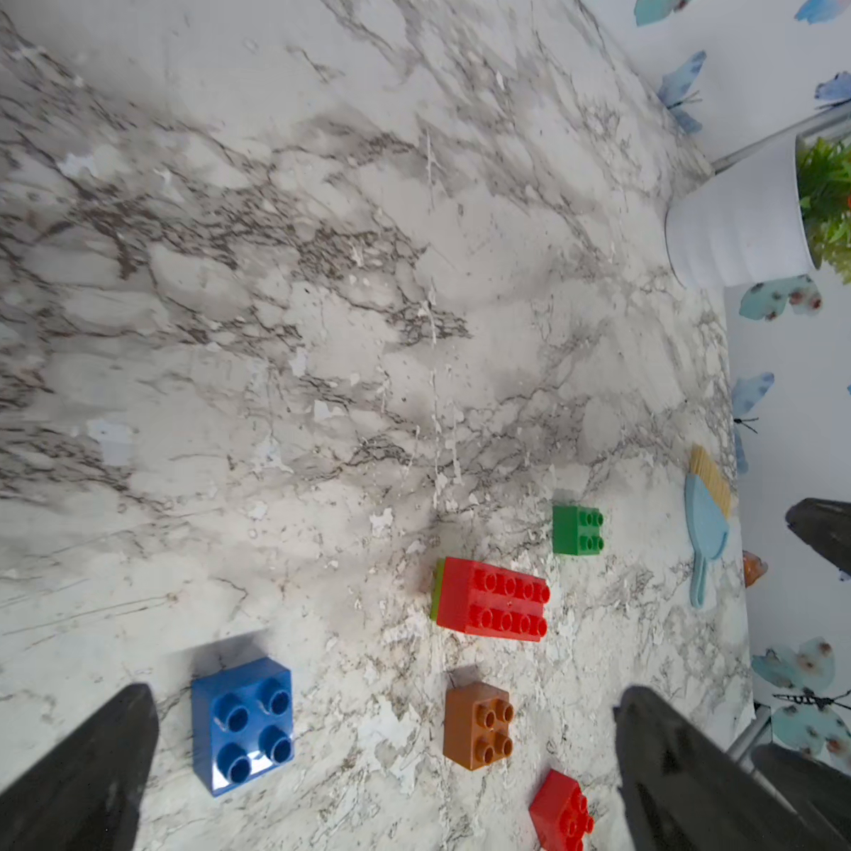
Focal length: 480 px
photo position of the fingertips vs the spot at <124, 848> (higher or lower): Higher
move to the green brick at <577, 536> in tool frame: Right 13.3 cm, down 11.6 cm, forward 19.7 cm
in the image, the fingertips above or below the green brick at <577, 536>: Below
